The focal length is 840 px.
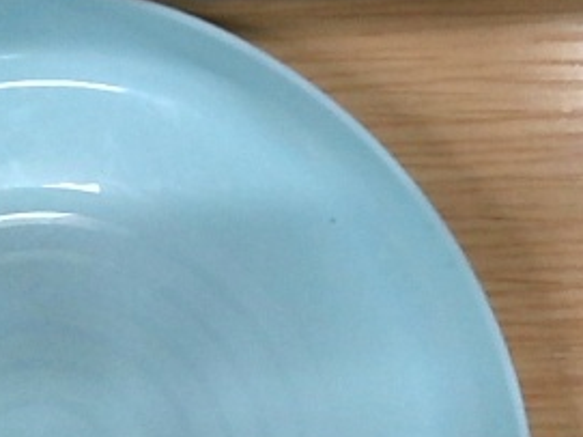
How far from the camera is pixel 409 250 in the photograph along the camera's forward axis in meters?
0.144

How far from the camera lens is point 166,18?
14.3cm

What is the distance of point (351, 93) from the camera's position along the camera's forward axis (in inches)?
6.17

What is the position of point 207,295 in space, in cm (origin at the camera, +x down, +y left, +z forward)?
(1.4, 1.5, 16.0)

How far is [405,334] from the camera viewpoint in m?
0.149

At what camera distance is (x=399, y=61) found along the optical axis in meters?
0.155

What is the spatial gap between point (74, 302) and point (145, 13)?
0.057 meters

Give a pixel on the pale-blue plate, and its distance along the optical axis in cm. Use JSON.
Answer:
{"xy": [57, 317], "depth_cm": 16.7}

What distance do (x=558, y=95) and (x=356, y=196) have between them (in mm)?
43

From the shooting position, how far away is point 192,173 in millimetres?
157

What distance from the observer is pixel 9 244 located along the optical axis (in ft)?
0.549

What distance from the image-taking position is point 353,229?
149mm

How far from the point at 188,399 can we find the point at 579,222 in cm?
8.1

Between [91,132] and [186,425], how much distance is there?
0.188 feet

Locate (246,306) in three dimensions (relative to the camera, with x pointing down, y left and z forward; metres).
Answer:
(0.016, 0.008, 0.159)
